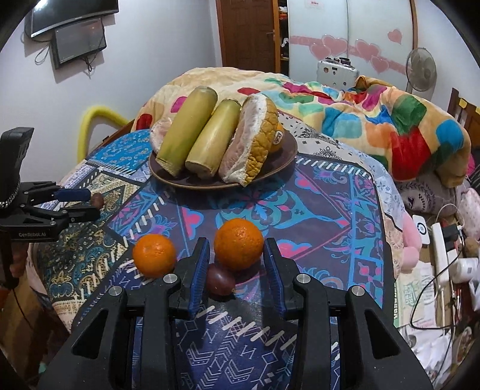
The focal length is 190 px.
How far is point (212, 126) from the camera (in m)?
0.194
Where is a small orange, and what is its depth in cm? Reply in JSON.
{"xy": [239, 240], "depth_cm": 10.7}
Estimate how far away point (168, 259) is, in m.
0.119
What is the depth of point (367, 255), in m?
0.123
